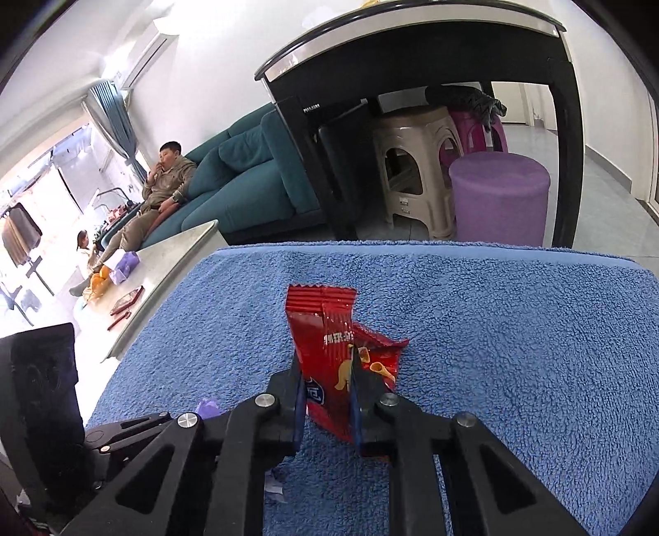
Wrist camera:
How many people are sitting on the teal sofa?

One person

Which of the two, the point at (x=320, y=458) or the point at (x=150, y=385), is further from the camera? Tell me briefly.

My answer is the point at (x=150, y=385).

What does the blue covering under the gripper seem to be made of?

Fluffy terry cloth

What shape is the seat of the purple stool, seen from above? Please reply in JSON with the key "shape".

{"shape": "round"}

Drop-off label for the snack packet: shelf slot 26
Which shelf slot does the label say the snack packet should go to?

The label says the snack packet should go to shelf slot 26.

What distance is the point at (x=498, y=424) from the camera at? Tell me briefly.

9 cm or so.

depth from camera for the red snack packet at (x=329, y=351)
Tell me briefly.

Roughly 9 cm.

